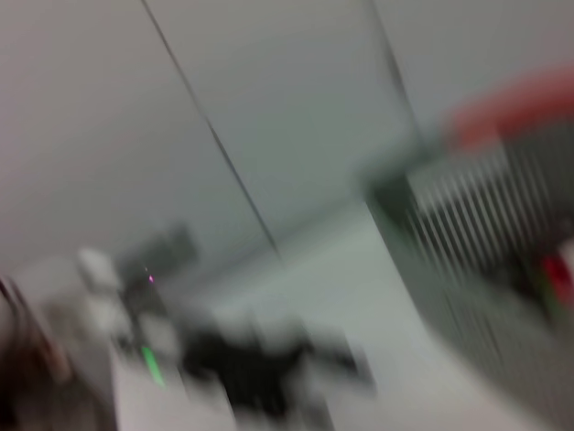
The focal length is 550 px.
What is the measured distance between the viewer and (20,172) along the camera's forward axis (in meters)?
0.834

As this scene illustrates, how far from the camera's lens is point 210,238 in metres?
0.947

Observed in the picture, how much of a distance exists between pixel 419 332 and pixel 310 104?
46.1 centimetres

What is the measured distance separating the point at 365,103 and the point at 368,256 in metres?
0.324

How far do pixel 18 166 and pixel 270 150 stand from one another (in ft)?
1.235

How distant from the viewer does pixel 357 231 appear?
0.736m

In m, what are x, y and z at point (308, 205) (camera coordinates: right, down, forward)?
(0.033, -0.016, 0.865)

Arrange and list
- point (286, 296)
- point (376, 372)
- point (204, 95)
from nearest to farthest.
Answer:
1. point (376, 372)
2. point (286, 296)
3. point (204, 95)

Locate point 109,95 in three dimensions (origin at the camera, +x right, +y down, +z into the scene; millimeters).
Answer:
(-257, -174, 812)

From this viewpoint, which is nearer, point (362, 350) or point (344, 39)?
point (362, 350)

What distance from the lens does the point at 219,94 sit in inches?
33.18

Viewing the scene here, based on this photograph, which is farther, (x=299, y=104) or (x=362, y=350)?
(x=299, y=104)

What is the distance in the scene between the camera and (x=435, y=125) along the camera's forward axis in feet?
2.841

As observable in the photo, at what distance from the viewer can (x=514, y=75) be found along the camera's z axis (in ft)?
2.555

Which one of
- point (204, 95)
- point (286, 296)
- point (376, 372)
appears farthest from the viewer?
point (204, 95)

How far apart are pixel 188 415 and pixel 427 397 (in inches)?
9.81

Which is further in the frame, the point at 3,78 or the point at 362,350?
the point at 3,78

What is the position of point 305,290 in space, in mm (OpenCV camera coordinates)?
(22, 91, 669)

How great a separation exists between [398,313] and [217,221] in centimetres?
44.8

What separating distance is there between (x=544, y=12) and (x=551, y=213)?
291 mm

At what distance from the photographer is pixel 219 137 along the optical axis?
87.2cm

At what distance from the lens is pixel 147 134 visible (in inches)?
33.34

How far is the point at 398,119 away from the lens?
0.922 meters
